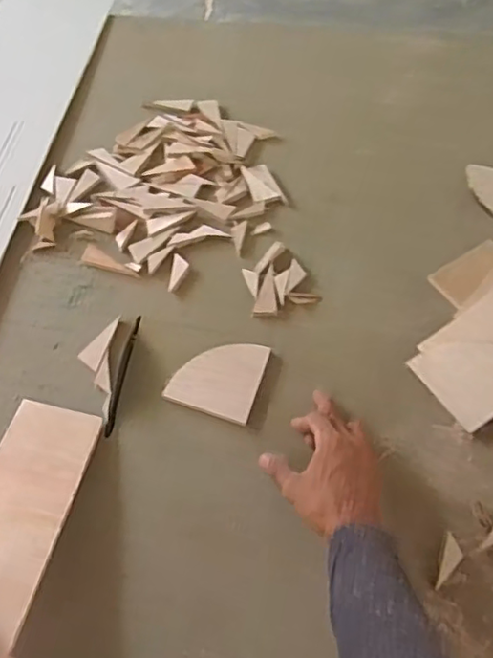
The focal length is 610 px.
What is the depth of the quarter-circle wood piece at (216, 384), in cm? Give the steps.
Edge pixels: (172, 375), (254, 403)
Actual size ≈ 10.1 cm
Apparent size = √((254 − 172)² + (403 − 375)²) = 87 px
Distance = focal length × actual size ÷ apparent size = 610 × 10.1 ÷ 87 = 70.8 cm
